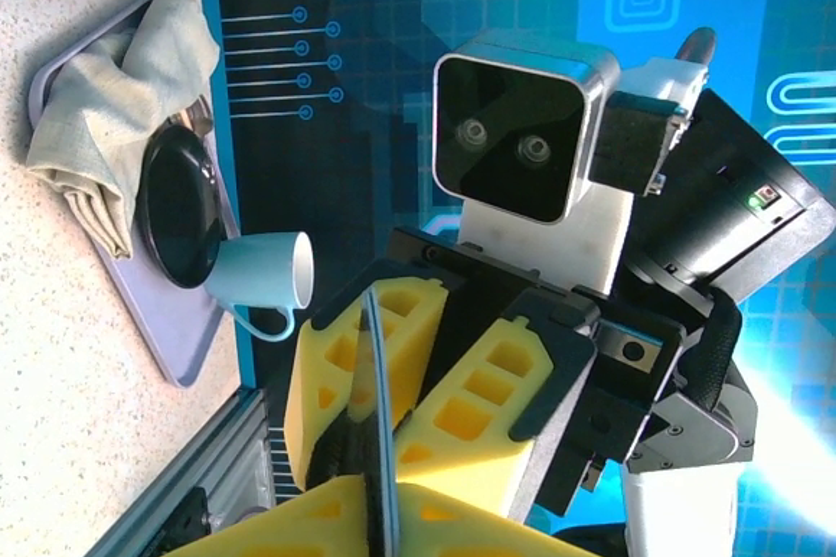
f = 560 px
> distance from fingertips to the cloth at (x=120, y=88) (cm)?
Close to 39.0 cm.
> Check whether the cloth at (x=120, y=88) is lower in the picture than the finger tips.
No.
